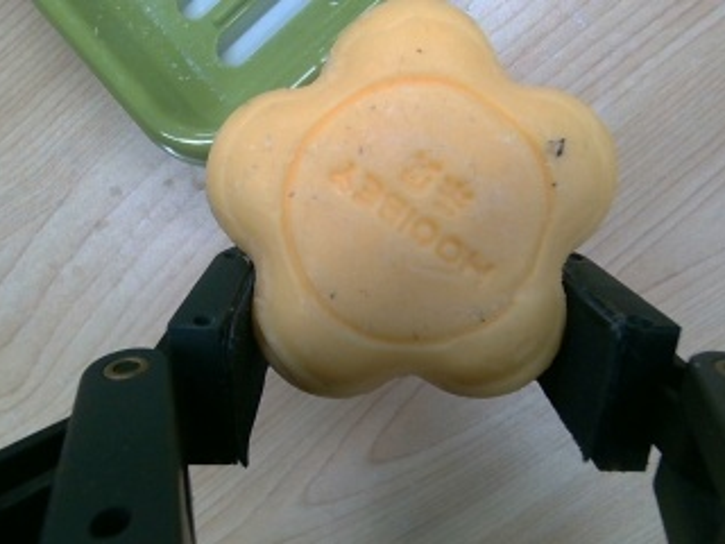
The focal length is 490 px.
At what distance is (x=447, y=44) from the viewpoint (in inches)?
2.81

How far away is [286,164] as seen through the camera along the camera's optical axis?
0.071m

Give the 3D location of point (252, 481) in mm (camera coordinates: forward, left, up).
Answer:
(169, 38, -73)

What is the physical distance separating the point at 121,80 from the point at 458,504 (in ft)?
0.541

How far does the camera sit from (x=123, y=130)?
0.503ft

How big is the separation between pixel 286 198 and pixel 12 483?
0.053 meters

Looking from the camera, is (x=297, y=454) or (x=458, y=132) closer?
(x=458, y=132)

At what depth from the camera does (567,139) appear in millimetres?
72

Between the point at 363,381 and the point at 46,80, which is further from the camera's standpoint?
the point at 46,80

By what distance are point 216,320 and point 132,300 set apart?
0.104 metres

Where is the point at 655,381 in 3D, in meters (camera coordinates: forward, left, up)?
(0.074, -0.043, -0.016)

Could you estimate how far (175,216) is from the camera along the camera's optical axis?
15.7 cm

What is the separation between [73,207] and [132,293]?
3.4 cm

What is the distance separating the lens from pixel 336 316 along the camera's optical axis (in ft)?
0.237

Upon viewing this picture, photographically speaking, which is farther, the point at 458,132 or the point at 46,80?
the point at 46,80

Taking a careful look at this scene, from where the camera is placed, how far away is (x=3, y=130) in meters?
0.154

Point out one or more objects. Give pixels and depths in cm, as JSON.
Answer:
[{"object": "flower-shaped orange soap bar", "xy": [411, 198], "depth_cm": 6.8}, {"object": "green soap dish", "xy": [195, 57], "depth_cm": 14.2}]

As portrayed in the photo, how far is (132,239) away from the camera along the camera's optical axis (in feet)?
0.518
